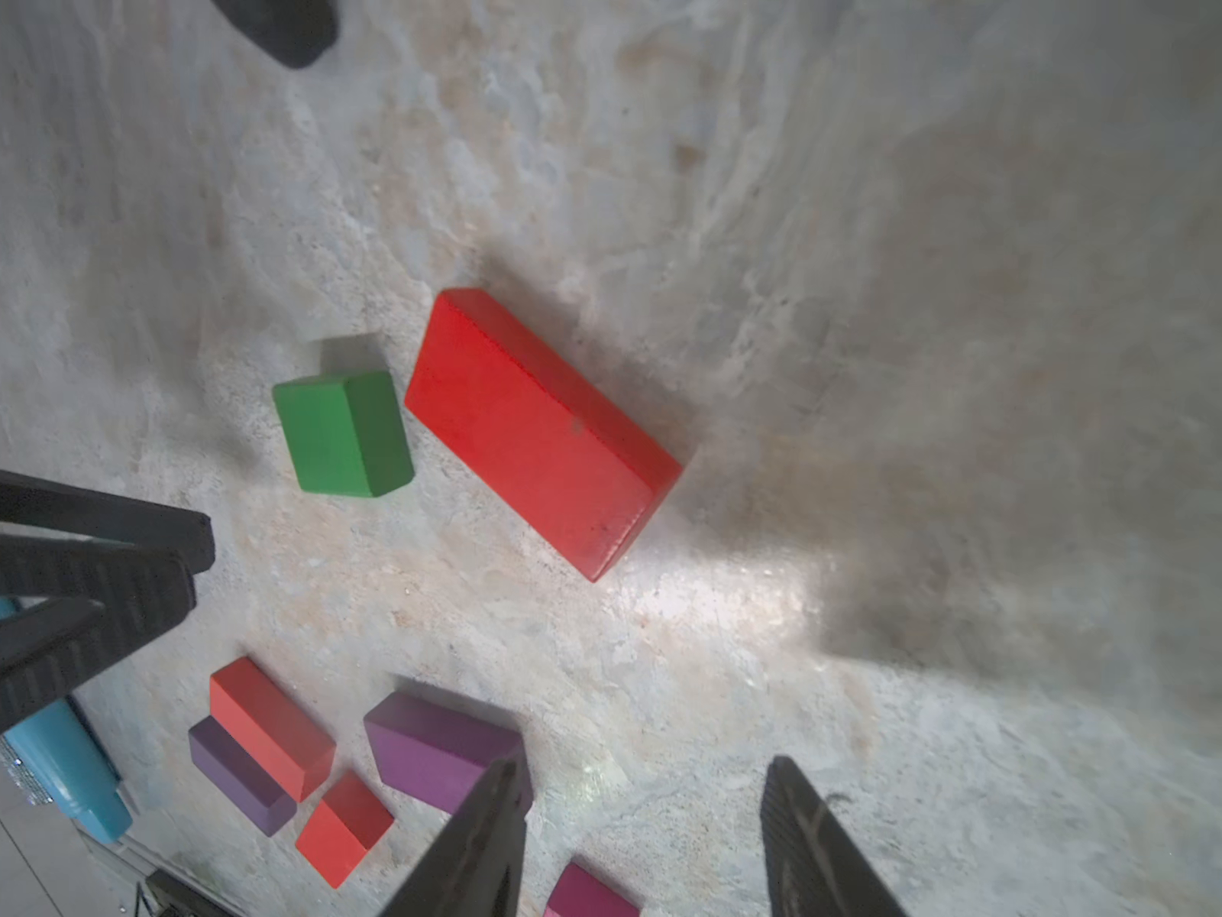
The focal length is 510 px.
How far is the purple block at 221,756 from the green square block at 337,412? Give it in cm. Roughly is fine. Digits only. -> 24
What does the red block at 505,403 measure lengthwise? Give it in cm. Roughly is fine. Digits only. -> 6
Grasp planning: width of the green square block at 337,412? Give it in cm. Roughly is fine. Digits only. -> 3
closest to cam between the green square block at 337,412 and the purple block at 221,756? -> green square block
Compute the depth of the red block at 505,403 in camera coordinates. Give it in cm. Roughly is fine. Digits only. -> 11
